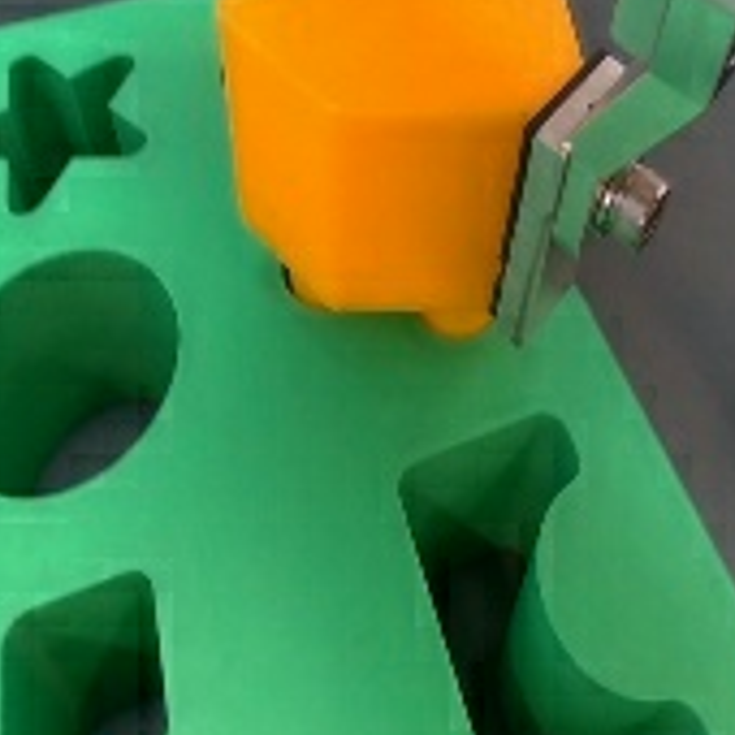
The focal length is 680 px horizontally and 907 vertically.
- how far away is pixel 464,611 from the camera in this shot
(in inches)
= 7.1
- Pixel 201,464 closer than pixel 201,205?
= yep
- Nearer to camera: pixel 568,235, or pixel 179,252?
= pixel 568,235
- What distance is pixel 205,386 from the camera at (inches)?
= 5.9
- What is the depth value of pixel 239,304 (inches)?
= 6.4
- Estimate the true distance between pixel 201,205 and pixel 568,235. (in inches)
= 4.0
